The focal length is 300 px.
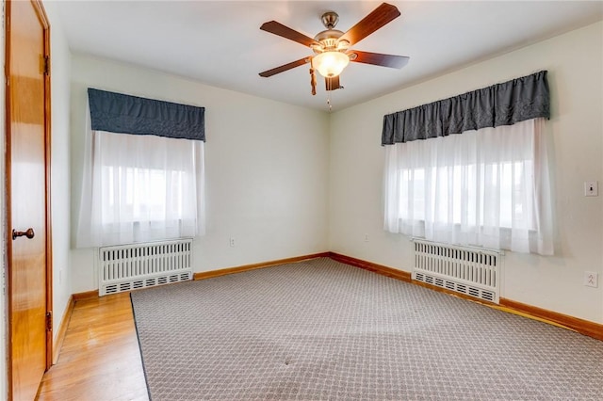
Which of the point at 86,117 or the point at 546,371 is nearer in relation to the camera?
the point at 546,371

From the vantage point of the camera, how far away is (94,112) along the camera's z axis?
3012 mm

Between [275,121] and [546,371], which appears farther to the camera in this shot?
[275,121]

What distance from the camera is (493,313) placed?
280 centimetres

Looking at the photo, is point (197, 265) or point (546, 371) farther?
point (197, 265)

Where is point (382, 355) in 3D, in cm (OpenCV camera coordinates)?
(56, 108, 209)

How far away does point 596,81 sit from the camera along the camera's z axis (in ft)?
7.85

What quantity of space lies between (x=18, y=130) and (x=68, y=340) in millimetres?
1753

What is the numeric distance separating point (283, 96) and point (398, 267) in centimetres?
284

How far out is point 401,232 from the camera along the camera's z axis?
3855 mm

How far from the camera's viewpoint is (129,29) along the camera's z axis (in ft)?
8.25

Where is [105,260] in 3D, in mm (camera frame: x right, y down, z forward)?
(-2071, 634, 3172)

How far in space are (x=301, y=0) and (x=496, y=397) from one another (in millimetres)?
2758

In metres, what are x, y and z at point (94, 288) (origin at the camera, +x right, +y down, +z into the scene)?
(-2.16, 0.92, 3.13)

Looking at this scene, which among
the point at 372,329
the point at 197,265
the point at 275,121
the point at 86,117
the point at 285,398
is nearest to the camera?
the point at 285,398

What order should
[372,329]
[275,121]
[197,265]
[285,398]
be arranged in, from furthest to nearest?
[275,121], [197,265], [372,329], [285,398]

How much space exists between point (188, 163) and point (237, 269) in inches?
62.6

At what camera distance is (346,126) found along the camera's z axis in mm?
4758

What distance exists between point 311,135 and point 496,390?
3948 mm

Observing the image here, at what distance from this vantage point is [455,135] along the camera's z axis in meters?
3.27

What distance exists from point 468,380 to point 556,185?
6.19ft

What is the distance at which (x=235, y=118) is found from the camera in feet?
13.4

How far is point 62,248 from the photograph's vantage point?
250 centimetres
